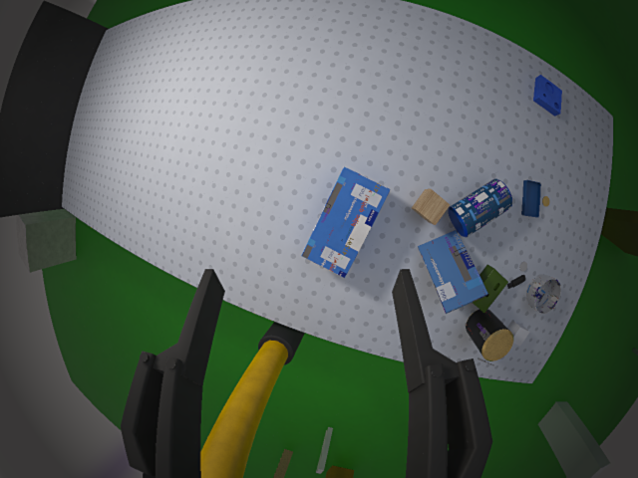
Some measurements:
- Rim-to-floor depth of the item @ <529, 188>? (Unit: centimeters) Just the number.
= 1
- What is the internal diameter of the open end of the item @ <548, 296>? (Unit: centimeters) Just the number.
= 8
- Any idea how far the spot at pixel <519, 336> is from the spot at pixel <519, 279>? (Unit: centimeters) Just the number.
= 13
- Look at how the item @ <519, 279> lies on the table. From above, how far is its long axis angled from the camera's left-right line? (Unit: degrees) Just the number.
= 24
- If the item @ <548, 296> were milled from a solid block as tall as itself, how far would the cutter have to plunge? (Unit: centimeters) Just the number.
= 4
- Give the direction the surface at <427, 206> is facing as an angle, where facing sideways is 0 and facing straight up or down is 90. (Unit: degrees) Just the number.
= 89
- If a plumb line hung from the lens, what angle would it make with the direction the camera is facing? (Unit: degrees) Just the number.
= 14
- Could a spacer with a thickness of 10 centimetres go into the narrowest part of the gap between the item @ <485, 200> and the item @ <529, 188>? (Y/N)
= N
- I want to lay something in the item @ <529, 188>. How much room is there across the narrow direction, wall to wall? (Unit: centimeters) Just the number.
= 4
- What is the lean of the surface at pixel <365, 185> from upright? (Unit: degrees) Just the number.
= 90
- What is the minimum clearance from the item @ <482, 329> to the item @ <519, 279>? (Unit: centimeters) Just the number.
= 6
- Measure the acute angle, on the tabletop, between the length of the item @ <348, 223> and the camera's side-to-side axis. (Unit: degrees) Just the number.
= 64
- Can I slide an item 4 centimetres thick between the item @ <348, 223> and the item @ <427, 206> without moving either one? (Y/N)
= Y
